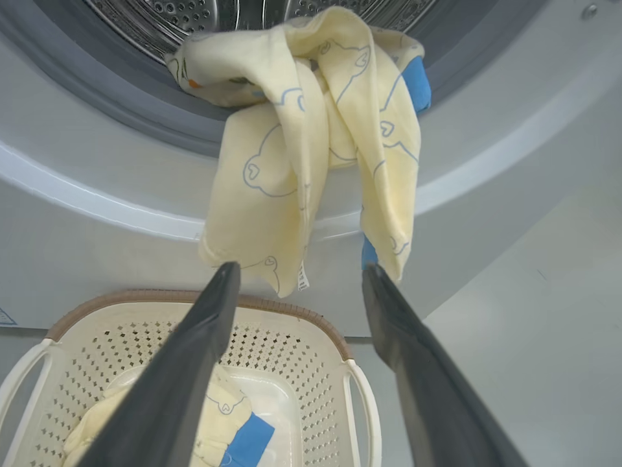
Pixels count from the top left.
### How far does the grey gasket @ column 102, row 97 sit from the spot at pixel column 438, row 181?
approximately 25.0 centimetres

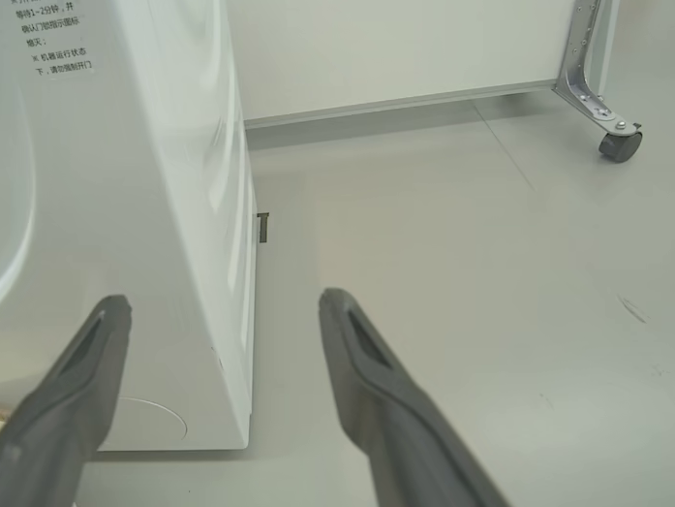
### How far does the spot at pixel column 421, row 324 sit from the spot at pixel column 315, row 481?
approximately 24.2 centimetres

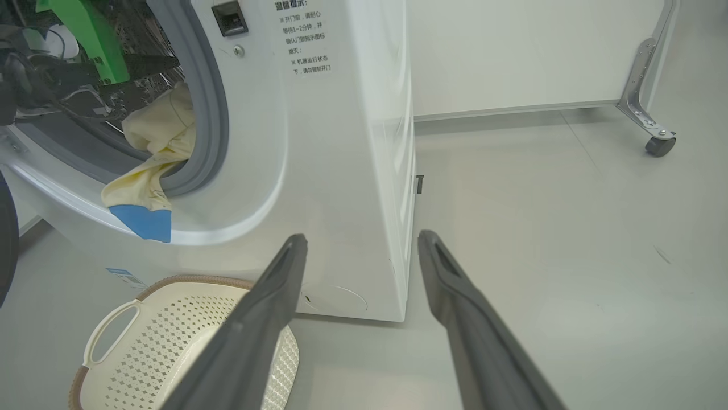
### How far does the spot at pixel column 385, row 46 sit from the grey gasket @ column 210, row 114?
approximately 18.2 centimetres

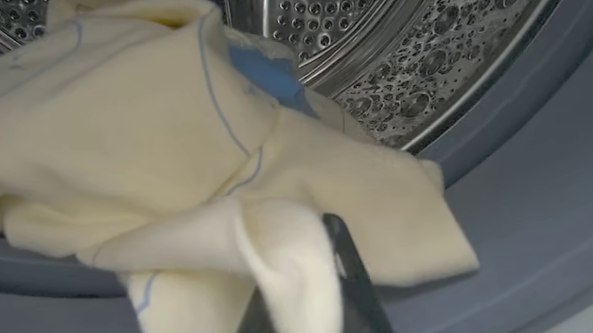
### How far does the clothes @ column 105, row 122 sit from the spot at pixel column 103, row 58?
approximately 2.4 centimetres

